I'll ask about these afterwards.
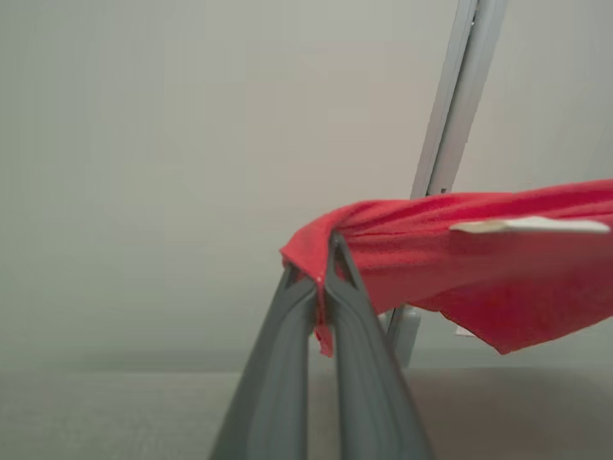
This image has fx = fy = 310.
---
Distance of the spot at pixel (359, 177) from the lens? The camera is 463 millimeters from the spot at pixel (359, 177).
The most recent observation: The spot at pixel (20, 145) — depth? It's roughly 414 millimeters from the lens.
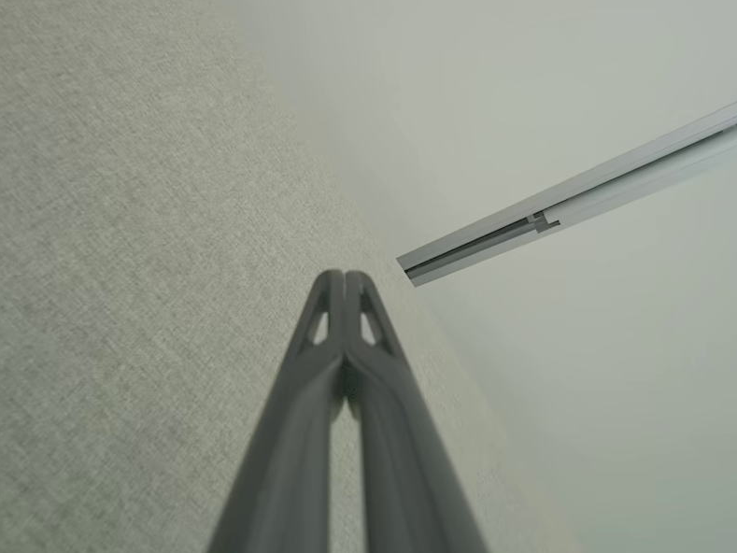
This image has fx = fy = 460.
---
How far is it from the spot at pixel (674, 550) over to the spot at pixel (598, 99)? 1068 millimeters
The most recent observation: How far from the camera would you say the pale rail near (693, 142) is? Its depth is about 627 millimeters.
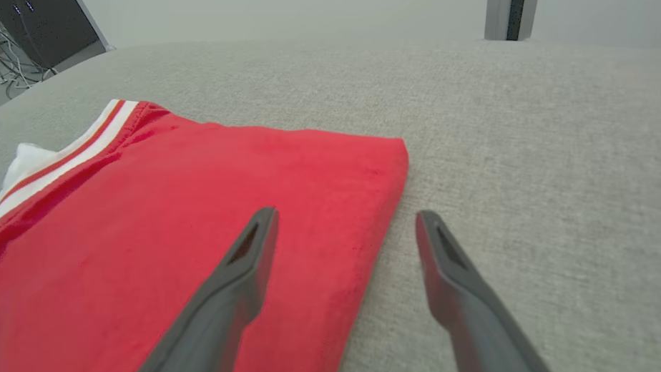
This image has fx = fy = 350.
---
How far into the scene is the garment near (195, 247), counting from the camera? Roughly 140 millimeters from the viewpoint.
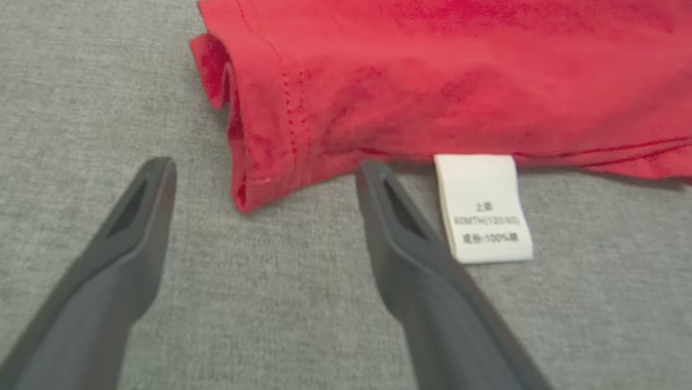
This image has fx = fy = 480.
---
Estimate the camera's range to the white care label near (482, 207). 148 millimeters.
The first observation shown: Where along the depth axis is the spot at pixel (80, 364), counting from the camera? Depth: 562 millimeters.
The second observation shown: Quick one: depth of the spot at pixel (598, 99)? Looks like 610 millimeters.
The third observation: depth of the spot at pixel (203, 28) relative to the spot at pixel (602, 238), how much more About 696 millimeters further away.
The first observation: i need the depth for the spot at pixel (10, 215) Depth: 451 millimeters.
